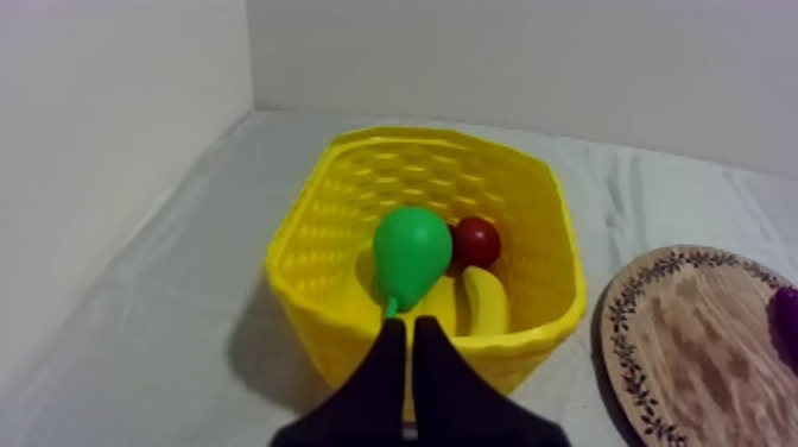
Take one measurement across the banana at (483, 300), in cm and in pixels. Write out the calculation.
Actual span ≈ 3.0 cm
Edge pixels: (468, 302), (506, 299)
Span in the image = √((506 - 468)² + (302 - 299)²) = 38 px
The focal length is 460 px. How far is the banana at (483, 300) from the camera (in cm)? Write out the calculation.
Depth = focal length × actual span / span in the image = 460 × 3.0 / 38 = 36.3 cm
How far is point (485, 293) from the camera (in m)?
0.353
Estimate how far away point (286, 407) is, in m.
0.296
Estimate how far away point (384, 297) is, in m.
0.380
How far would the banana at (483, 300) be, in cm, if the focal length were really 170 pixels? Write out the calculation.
Depth = focal length × actual span / span in the image = 170 × 3.0 / 38 = 13.4 cm
